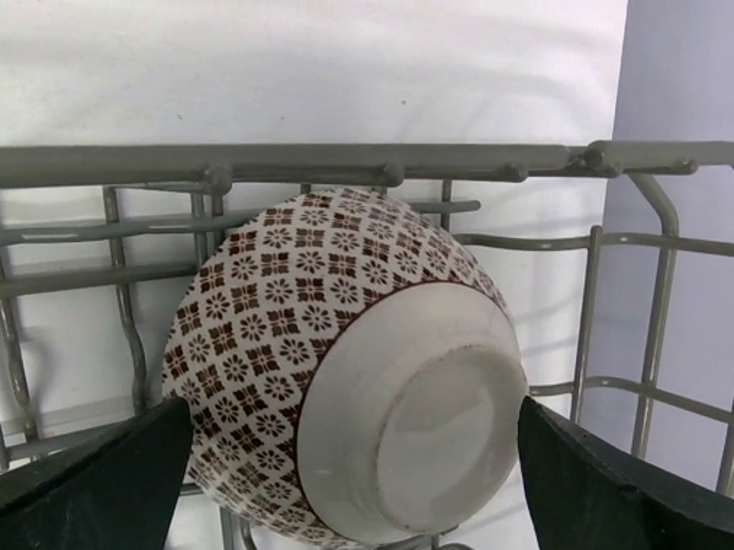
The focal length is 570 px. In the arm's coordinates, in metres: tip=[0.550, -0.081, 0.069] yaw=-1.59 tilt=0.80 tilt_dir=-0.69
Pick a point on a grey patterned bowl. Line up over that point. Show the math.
Grey patterned bowl: pixel (345, 383)
Spot straight below the gripper: (349, 415)
Gap right in the picture ≈ -0.007 m
Gap up in the picture ≈ 0.013 m
Picture right, in the arm's axes = (cos(yaw), sin(yaw)) = (cos(-1.59), sin(-1.59)) = (-0.019, -1.000)
Picture up, in the arm's axes = (-sin(yaw), cos(yaw)) = (1.000, -0.019)
Move = gap right × picture right + gap up × picture up = -0.007 × (-0.019, -1.000) + 0.013 × (1.000, -0.019) = (0.013, 0.007) m
New position = tip + move = (0.550, -0.081) + (0.013, 0.007) = (0.563, -0.074) m
Distance to move = √(0.013² + 0.007²) = 0.015 m
Lined up before moving (within 0.02 m)? 0.015 < 0.02, so yes
